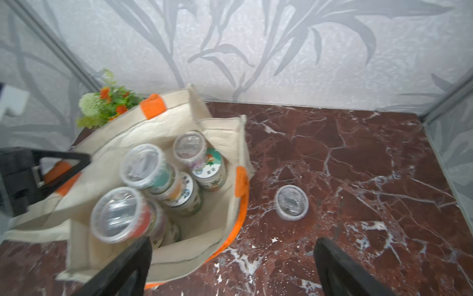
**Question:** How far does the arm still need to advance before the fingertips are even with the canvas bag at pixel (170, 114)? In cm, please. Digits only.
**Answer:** 23

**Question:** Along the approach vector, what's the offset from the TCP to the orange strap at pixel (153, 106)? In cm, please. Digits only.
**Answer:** 22

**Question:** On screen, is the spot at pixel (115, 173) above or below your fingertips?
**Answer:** above

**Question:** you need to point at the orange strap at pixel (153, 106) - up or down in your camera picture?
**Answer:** up

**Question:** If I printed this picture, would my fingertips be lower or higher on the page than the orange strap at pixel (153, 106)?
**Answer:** lower

